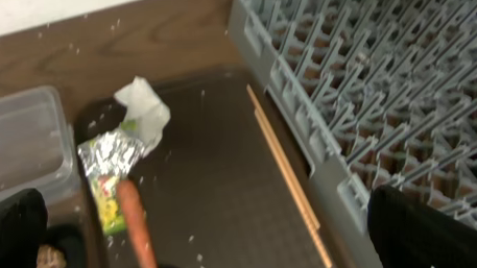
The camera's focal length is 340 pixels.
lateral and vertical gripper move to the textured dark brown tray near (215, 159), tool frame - 12 mm to the right and 247 mm down.
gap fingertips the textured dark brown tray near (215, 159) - 415 mm.
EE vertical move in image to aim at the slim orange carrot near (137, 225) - Down.
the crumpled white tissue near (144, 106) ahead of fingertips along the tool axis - 392 mm.
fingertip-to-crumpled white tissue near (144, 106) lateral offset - 98 mm to the left.
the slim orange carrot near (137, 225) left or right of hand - Left.
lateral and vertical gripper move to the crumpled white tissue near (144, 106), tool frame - 98 mm to the left and 192 mm down.
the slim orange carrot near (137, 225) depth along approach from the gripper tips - 234 mm.
